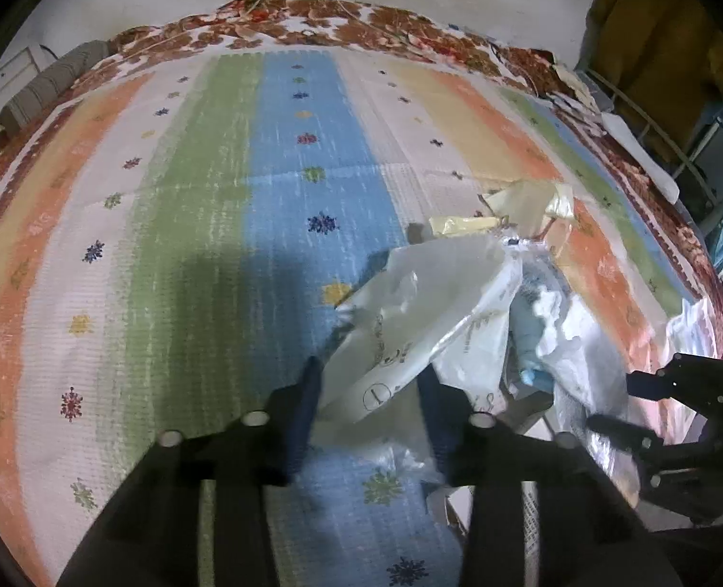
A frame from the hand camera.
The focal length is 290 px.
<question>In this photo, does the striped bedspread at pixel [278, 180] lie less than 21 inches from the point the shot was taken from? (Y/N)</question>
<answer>Y</answer>
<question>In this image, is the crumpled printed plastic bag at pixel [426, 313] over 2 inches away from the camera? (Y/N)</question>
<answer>Y</answer>
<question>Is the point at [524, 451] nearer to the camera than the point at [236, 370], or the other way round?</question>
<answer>the point at [524, 451]</answer>
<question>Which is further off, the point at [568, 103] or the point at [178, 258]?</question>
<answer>the point at [568, 103]</answer>
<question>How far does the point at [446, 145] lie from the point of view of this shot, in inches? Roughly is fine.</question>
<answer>12 inches</answer>
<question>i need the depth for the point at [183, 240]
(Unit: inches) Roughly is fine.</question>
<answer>7 inches</answer>
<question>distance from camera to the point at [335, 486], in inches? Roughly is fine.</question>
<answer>5 inches</answer>
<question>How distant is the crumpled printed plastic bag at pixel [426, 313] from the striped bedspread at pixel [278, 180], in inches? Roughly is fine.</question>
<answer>7 inches</answer>
